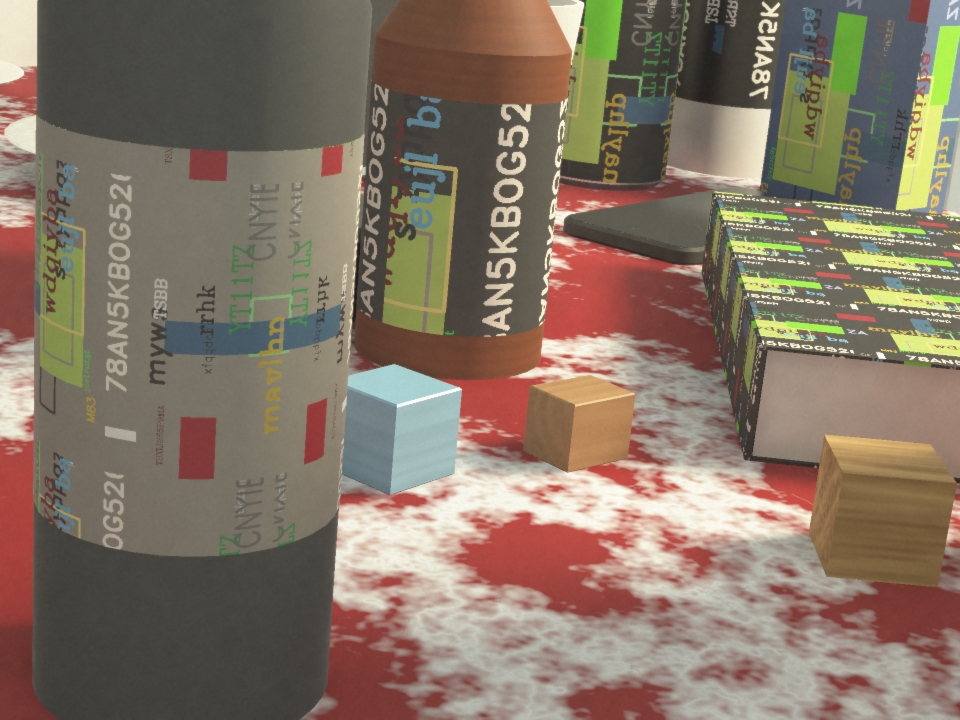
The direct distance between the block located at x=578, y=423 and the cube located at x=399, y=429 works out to 6 cm.
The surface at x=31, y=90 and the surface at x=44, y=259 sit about 76 cm from each other.
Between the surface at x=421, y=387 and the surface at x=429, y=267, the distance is 9 cm.
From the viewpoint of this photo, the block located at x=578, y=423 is 47 cm away.
